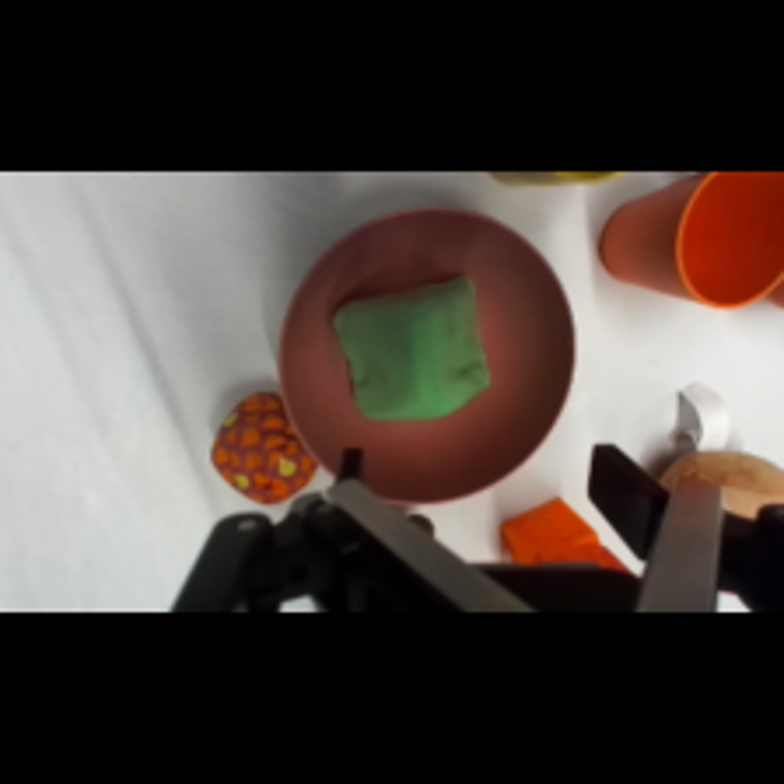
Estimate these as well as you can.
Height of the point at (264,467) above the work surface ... 5 cm
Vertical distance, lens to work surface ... 29 cm
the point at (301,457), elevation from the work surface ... 5 cm
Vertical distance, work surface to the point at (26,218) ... 0 cm
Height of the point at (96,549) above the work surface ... 0 cm
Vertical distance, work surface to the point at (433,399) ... 5 cm
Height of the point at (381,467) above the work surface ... 4 cm
